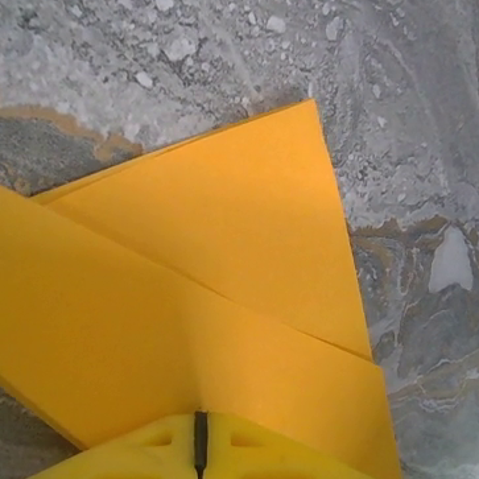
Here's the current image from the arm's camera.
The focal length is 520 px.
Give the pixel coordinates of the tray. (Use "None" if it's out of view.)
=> None
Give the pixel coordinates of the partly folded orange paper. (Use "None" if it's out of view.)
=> (160, 290)
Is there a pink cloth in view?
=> No.
